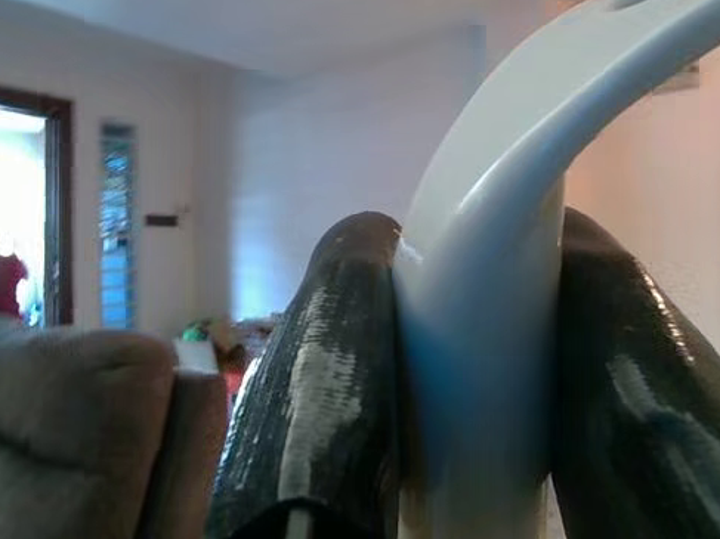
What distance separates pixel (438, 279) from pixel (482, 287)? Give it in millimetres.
5 mm
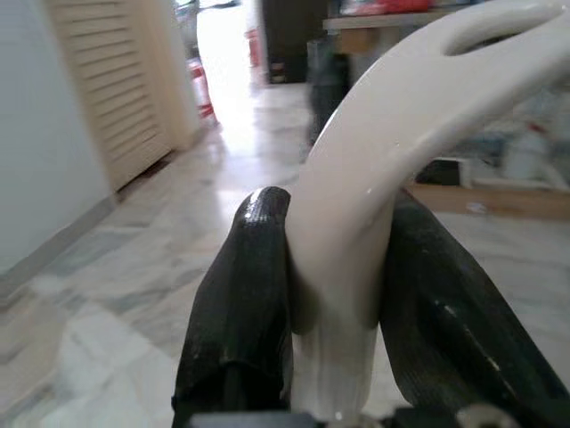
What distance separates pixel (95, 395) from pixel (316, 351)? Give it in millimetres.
1021 mm
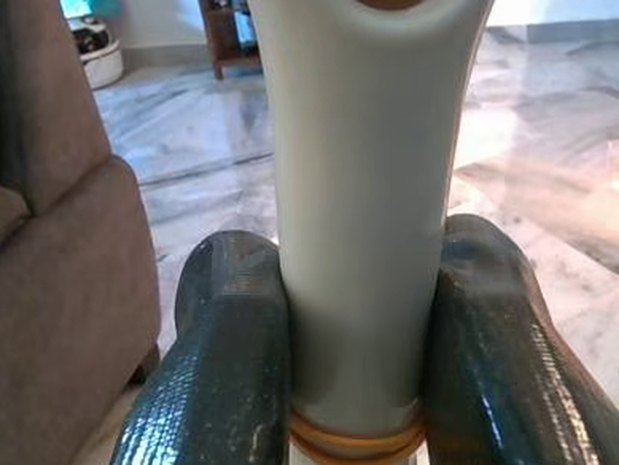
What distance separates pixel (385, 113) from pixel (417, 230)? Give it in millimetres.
16 mm
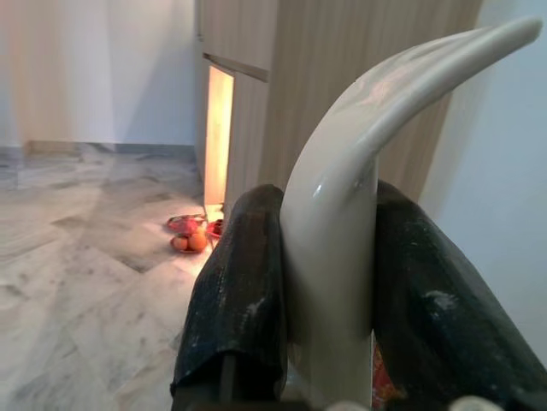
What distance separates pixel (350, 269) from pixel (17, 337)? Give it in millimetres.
1237 mm
